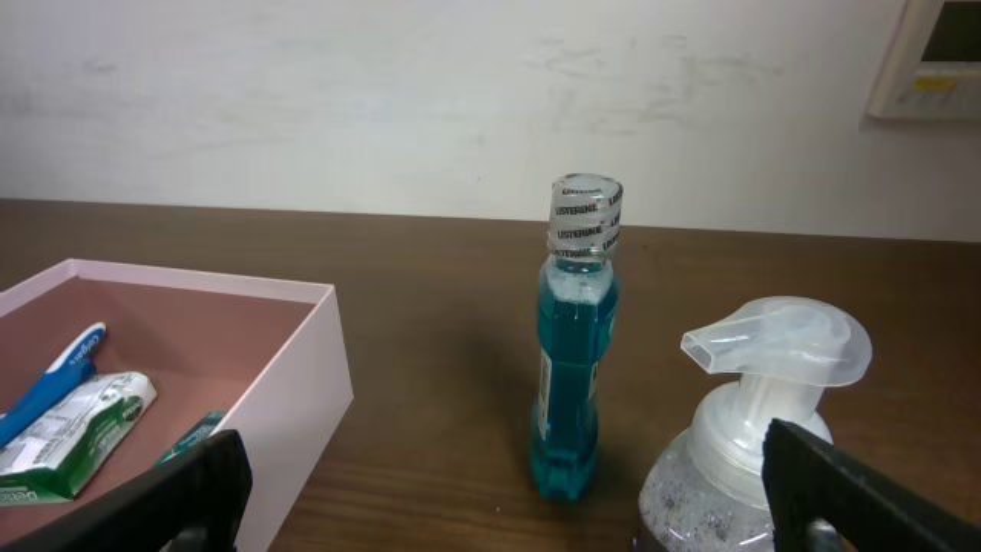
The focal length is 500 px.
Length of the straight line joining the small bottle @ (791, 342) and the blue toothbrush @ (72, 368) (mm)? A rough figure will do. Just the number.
408
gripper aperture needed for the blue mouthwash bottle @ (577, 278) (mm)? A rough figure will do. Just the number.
32
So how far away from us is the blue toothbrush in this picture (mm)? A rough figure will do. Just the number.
326
